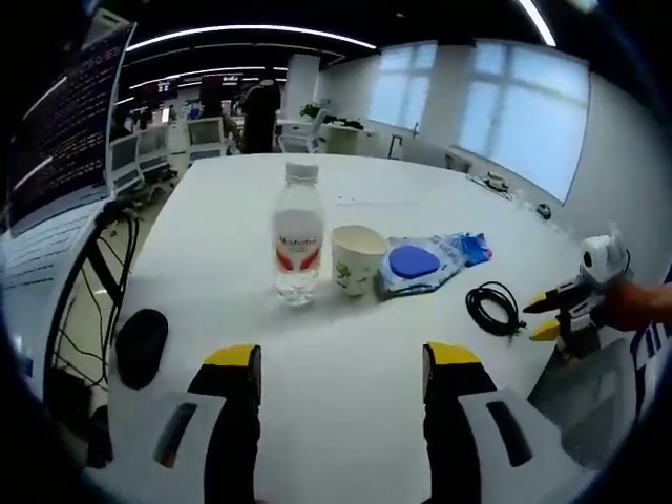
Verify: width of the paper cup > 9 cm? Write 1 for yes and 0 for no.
0
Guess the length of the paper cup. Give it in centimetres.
9.4 cm
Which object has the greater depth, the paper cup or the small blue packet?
The small blue packet
